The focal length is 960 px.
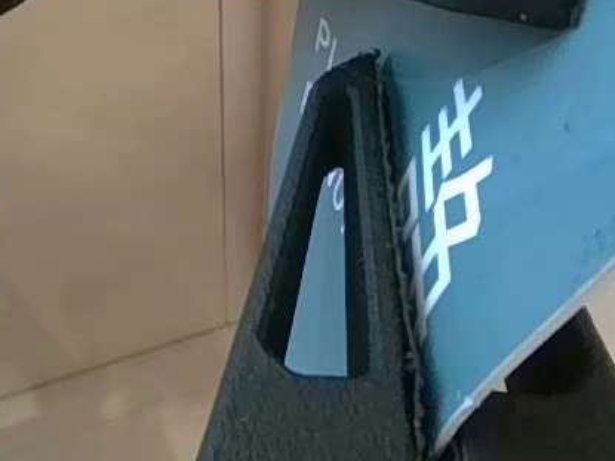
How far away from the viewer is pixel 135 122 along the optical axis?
2.865 ft

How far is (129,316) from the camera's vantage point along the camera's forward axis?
1.045 m

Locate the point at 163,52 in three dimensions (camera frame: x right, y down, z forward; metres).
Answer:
(-0.127, -0.158, 0.836)

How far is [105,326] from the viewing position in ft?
3.403

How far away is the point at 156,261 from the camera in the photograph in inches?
39.70

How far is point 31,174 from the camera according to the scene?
85.6 centimetres

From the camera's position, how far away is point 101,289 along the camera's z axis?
99.6cm

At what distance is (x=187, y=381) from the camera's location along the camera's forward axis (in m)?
1.050

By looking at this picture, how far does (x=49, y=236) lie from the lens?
0.914m

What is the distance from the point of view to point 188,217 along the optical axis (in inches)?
38.84
